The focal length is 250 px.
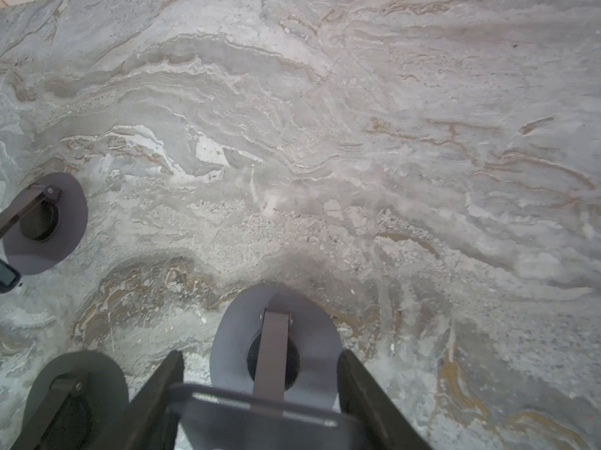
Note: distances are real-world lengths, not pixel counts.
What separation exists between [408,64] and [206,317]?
0.799ft

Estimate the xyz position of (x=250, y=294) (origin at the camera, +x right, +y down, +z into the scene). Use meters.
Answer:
(-0.036, 0.045, 0.170)

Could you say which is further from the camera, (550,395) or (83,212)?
(83,212)

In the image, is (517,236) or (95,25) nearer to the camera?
(517,236)

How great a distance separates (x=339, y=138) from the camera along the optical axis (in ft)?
0.669

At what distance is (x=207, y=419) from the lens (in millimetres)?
77

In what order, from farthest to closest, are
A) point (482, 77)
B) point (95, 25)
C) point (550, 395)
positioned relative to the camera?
point (95, 25) → point (482, 77) → point (550, 395)

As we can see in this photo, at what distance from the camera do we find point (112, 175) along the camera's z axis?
20.0cm

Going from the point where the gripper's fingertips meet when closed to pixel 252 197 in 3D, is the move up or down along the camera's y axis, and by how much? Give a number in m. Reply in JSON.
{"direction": "up", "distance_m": 0.070}

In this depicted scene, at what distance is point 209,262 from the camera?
181mm

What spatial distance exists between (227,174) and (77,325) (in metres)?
0.159

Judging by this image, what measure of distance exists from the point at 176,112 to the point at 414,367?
257 millimetres

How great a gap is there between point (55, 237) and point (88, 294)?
61mm

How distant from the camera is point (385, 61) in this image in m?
0.221

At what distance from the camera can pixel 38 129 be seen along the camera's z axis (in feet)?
0.702

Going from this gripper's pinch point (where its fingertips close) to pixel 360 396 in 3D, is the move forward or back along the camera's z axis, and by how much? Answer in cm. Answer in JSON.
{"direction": "back", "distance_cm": 2.1}

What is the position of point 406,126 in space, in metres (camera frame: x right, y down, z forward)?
(0.078, -0.070, 0.206)

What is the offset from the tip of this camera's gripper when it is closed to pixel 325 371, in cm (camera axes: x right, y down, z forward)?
(2.8, 3.3, 6.3)

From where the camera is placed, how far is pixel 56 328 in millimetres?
169

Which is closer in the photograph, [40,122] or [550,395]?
[550,395]

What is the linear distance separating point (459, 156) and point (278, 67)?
0.521ft

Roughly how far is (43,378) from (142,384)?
0.261ft

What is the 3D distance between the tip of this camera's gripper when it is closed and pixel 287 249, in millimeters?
94

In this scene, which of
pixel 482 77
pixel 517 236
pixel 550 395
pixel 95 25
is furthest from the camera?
pixel 95 25

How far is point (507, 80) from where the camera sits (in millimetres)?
213

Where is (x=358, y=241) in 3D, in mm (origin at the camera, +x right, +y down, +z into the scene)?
(38, 11, 184)

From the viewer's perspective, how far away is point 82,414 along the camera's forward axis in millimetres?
151
